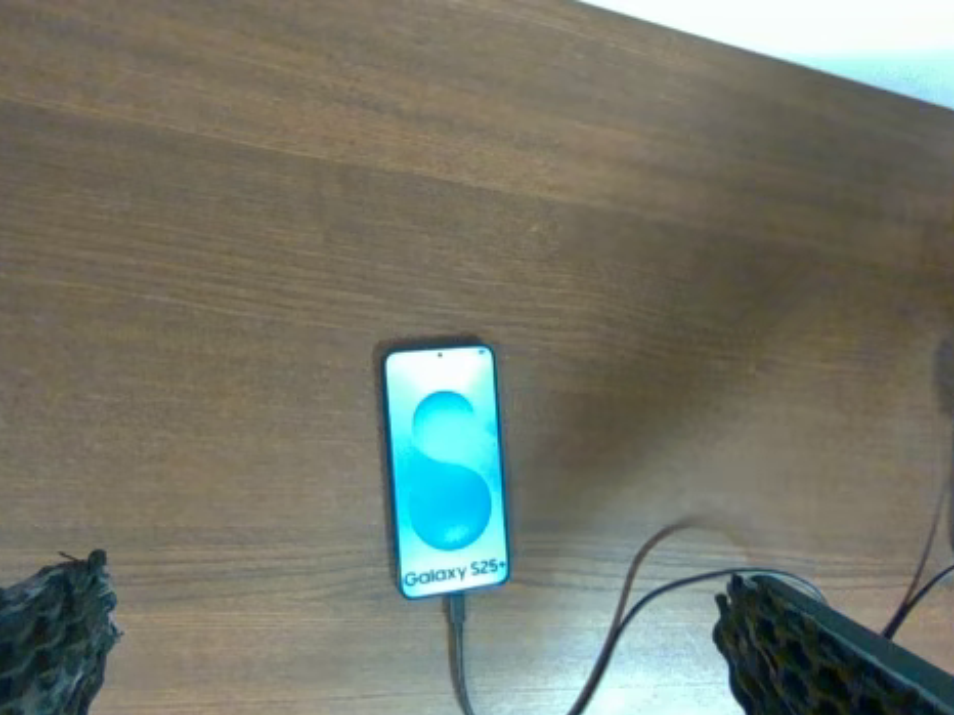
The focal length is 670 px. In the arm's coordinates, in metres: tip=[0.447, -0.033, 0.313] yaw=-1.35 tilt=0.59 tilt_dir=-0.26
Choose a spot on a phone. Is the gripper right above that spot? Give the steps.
Phone: at (439, 380)
Where the gripper would land: (268, 456)
Gap right in the picture ≈ 0.105 m
Gap up in the picture ≈ 0.048 m
Picture right, in the arm's axes = (cos(yaw), sin(yaw)) = (cos(-1.35), sin(-1.35)) = (0.219, -0.976)
Picture up, in the arm's axes = (-sin(yaw), cos(yaw)) = (0.976, 0.219)
Move = gap right · picture right + gap up · picture up = 0.105 · (0.219, -0.976) + 0.048 · (0.976, 0.219) = (0.070, -0.092) m
Goal = tip + move = (0.447, -0.033) + (0.070, -0.092) = (0.517, -0.125) m
Distance to move = √(0.070² + (-0.092)²) = 0.116 m
Lined up (within 0.02 m)? 0.116 ≥ 0.02, so no
